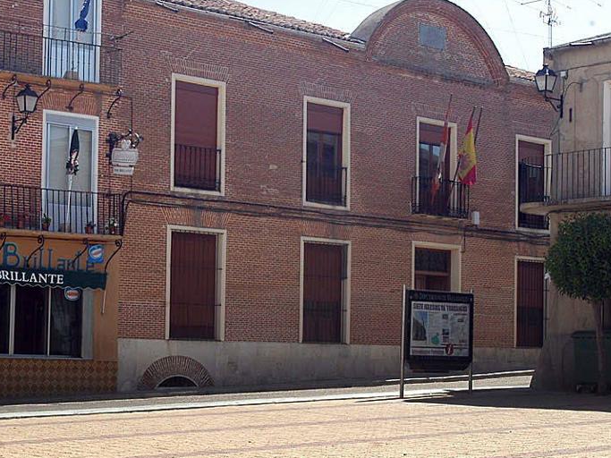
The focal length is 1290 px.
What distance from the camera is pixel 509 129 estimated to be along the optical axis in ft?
115

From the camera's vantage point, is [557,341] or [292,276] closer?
[557,341]

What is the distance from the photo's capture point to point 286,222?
29919mm

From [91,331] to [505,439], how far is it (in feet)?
44.1

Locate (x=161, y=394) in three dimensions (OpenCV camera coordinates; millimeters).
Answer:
(-2813, 3223, 25166)

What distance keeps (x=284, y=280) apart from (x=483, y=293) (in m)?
6.47

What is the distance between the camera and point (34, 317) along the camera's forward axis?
26.2 m

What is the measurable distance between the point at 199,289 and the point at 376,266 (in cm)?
518

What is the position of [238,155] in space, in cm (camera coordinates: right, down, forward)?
(-151, -166, 2909)

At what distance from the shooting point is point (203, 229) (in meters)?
28.3

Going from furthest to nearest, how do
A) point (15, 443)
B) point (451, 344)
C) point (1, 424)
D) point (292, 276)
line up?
point (292, 276) > point (451, 344) > point (1, 424) > point (15, 443)

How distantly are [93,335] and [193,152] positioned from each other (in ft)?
15.6

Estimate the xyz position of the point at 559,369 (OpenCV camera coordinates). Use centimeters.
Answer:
(492, 273, 2508)

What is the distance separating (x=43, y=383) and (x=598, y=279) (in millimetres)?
11057

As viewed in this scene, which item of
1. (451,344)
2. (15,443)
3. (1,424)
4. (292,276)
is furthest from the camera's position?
(292,276)

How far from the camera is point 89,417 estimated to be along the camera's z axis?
19.6m

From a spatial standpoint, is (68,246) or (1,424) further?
(68,246)

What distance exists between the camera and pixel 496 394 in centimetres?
2385

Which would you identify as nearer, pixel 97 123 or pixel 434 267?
pixel 97 123

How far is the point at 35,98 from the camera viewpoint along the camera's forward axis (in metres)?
25.8

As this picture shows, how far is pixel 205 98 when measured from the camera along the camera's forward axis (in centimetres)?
2878

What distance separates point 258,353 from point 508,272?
8.54 meters

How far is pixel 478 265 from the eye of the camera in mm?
33697
